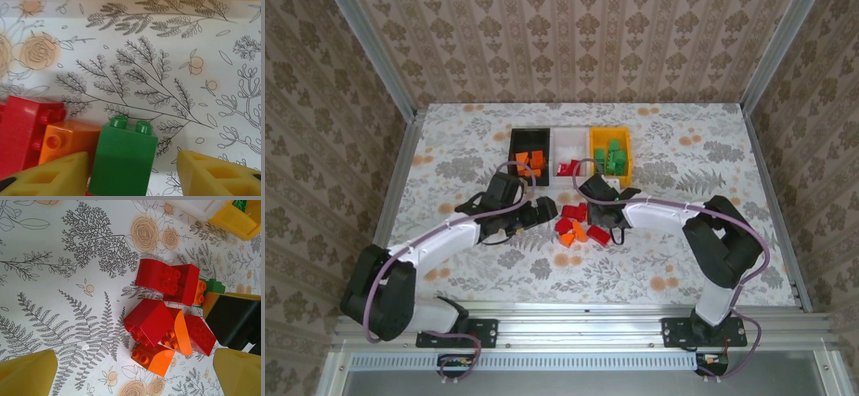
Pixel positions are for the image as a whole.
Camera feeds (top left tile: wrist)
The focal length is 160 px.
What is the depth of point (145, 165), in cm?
8.5
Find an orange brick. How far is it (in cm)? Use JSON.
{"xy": [67, 140], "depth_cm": 8.9}
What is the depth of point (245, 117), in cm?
11.5
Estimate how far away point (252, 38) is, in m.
0.117
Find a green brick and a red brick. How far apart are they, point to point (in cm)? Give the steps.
Green brick: at (124, 157), depth ~ 8.6 cm
Red brick: at (20, 130), depth ~ 8.8 cm
Gap across the image ~ 6.0 cm
Depth gap = 8.8 - 8.6 = 0.2 cm
Straight-line distance = sqrt(gap across the image**2 + depth gap**2) = sqrt(6.0**2 + 0.2**2) = 6.0 cm
